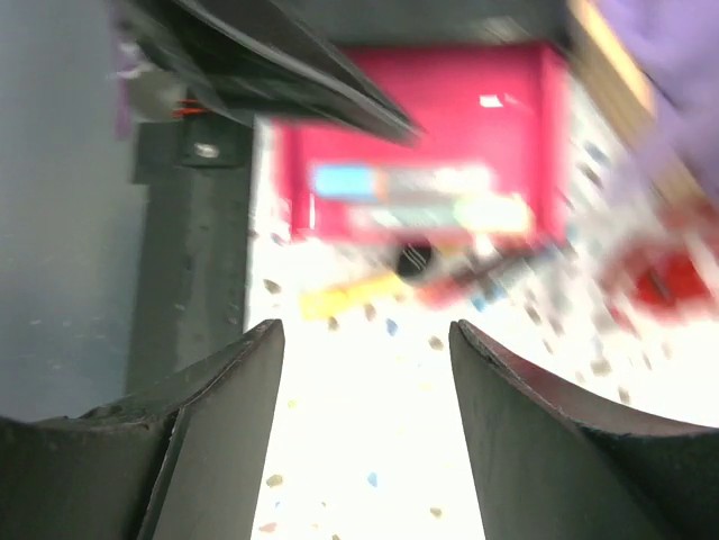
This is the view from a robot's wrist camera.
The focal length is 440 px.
Is the pink tray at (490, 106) leftwards compared to the claw?
no

What is the projected distance from the fingertips to the pink tray along the approach direction?
7.6 in

